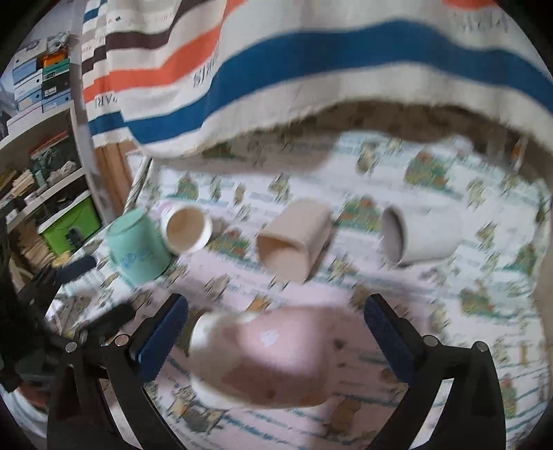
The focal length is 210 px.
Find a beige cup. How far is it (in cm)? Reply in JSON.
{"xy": [294, 225], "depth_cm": 24.6}
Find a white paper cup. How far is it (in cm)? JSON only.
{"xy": [415, 235], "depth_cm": 21.5}
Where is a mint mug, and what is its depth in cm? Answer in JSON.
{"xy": [139, 252], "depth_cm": 25.2}
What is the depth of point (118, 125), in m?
0.473
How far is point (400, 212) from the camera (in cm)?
22.7
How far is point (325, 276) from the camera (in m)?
0.265
